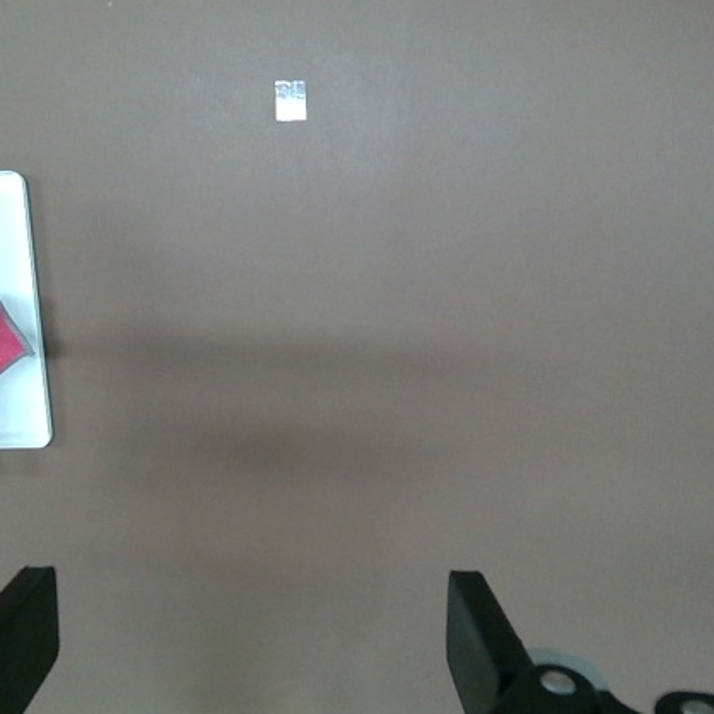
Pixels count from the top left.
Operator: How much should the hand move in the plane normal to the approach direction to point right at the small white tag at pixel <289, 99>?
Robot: right 0.003m, then up 0.216m
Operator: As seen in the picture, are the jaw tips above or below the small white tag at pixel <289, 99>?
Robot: below
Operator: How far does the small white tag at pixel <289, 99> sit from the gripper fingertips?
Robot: 0.445m
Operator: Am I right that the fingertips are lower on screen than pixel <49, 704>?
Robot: no
